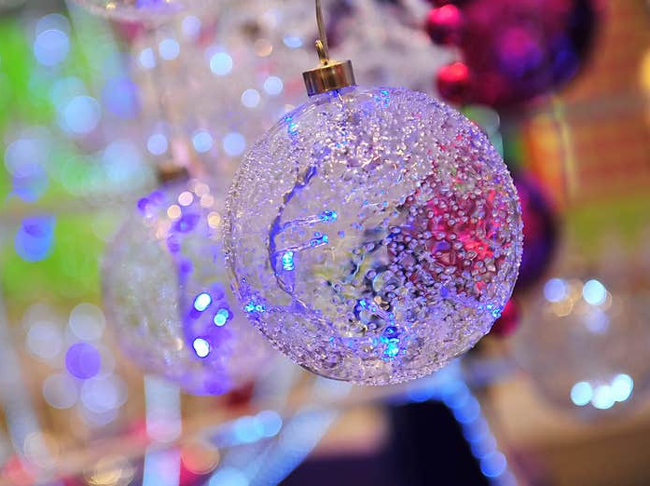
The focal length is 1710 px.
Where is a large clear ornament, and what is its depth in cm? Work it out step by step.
Location: (372, 235)
Endpoints: (274, 344), (476, 126)
Apparent size = √((476 - 274)² + (344 - 126)²) = 297 px
Physical size ≈ 10.0 cm
Depth = focal length · physical size / apparent size = 1710 · 10.0 / 297 = 57.6 cm
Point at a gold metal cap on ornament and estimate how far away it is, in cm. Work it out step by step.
Location: (328, 74)
Endpoints: (303, 79), (352, 68)
Apparent size = √((352 - 303)² + (79 - 68)²) = 50 px
Physical size ≈ 1.8 cm
Depth = focal length · physical size / apparent size = 1710 · 1.8 / 50 = 61.6 cm
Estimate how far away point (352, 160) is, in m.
0.57
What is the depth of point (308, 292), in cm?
57.4
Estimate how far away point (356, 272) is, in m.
0.57
